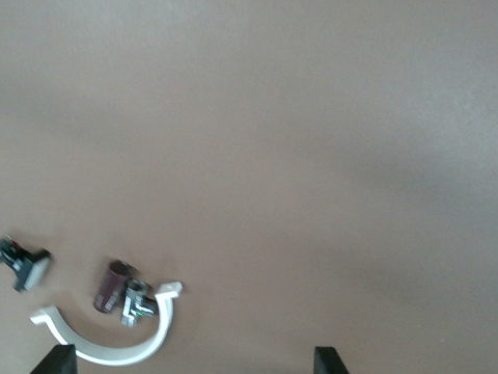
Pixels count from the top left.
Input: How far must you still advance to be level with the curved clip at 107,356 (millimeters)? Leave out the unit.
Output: 350
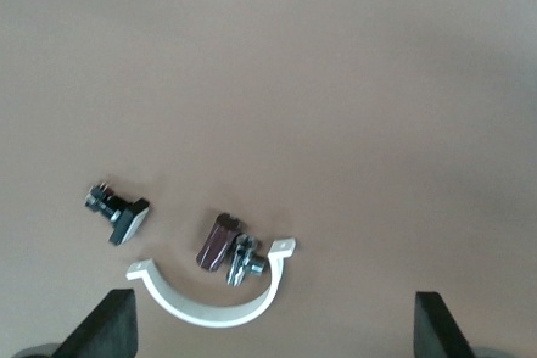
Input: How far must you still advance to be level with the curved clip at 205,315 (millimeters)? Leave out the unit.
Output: 379
